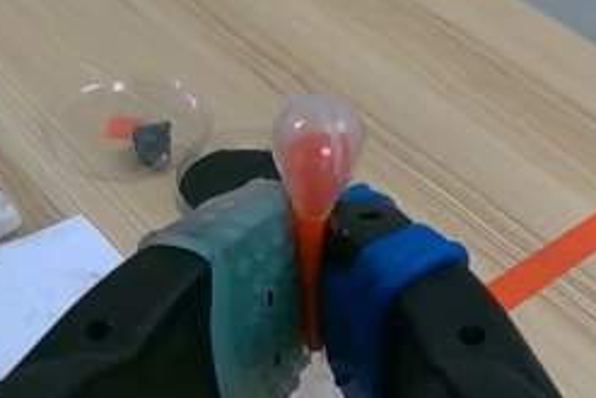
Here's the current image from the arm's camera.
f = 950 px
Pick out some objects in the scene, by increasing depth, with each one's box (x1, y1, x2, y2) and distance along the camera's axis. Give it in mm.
small dark gray stone: [133, 121, 171, 171]; 510 mm
black round lid: [179, 147, 280, 207]; 522 mm
clear petri dish: [48, 80, 212, 181]; 538 mm

